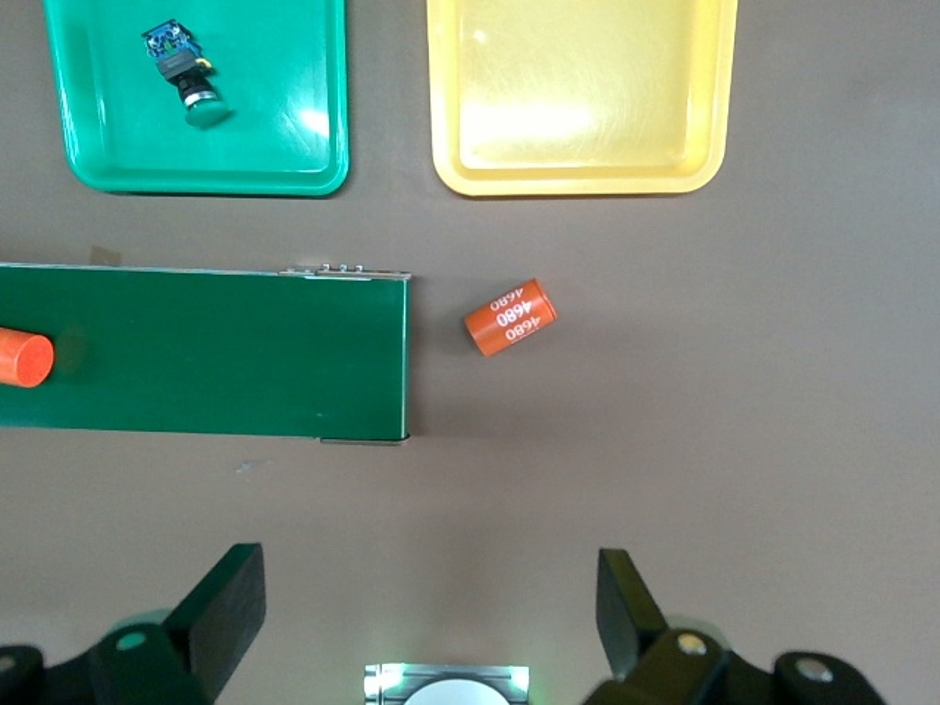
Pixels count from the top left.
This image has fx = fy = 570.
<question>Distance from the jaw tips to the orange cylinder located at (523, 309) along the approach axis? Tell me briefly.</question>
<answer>About 15 inches.</answer>
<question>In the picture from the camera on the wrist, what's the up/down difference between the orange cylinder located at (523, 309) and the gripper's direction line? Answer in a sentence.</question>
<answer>Offset is 2 inches up.</answer>
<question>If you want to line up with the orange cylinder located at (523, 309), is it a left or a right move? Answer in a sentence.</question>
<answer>It's right for the orange cylinder located at (523, 309).</answer>
